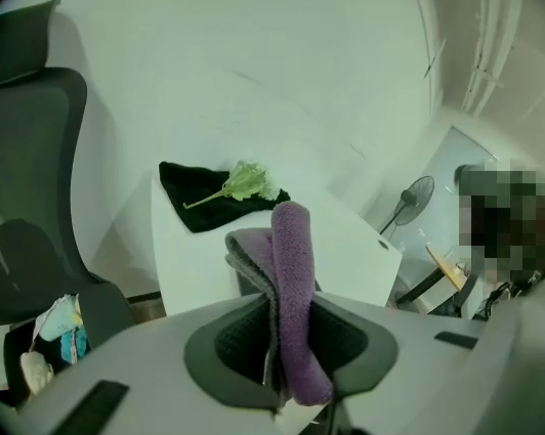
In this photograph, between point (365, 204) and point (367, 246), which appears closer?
point (367, 246)

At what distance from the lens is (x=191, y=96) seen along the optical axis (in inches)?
12.35

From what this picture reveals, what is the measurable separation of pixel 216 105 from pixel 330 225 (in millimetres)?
529

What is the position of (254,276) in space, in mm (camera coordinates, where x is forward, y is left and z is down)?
(106, 13, 42)

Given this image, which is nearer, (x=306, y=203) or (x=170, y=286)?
(x=170, y=286)

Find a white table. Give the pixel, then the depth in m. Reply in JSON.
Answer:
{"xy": [189, 263], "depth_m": 0.229}

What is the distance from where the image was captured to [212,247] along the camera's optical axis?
0.274m

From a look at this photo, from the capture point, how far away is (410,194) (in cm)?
154.1

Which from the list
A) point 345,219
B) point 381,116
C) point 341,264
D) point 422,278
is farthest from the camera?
point 422,278

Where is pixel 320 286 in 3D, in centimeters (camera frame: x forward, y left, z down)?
(29.4, -9.7, 14.3)

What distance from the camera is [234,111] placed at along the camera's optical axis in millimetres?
398

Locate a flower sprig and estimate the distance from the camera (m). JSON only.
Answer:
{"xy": [247, 180], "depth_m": 0.421}

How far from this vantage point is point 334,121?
0.616 meters

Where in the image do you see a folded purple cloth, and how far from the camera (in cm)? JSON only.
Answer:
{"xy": [294, 284], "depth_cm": 9.4}

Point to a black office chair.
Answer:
[19, 212]

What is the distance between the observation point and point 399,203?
65.53 inches

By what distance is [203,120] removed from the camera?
0.372 metres

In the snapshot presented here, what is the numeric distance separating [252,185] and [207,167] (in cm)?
17.7

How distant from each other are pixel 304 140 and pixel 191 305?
66.5 cm

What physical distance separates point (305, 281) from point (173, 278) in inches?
7.92

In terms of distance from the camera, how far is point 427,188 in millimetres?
1372
